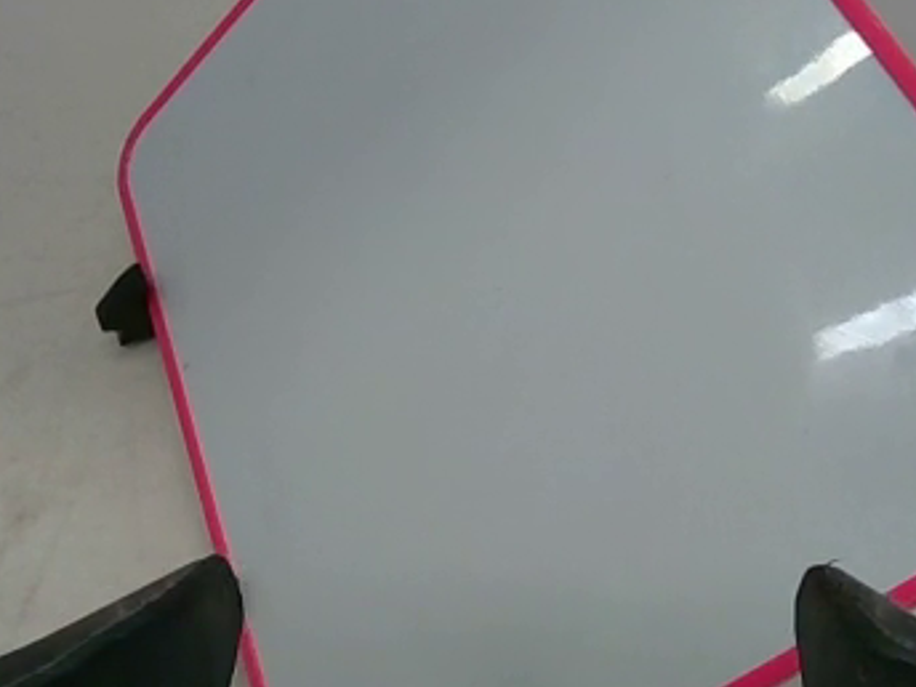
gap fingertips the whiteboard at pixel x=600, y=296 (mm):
169
